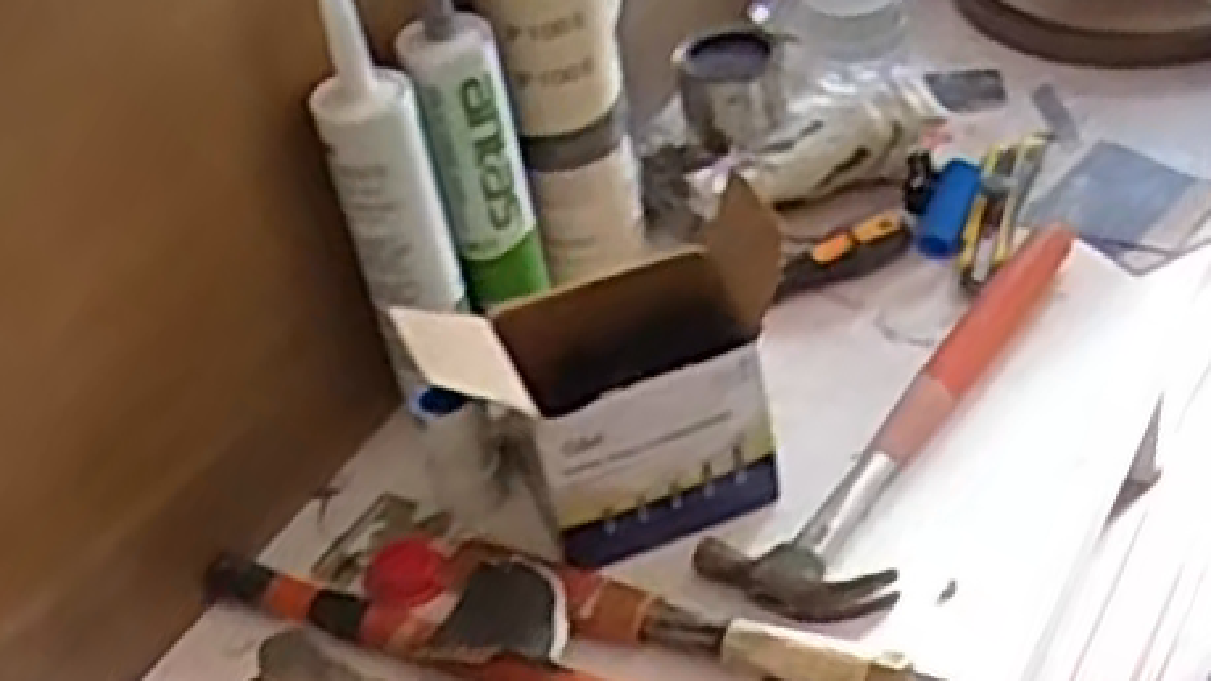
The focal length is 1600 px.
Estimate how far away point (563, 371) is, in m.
0.759
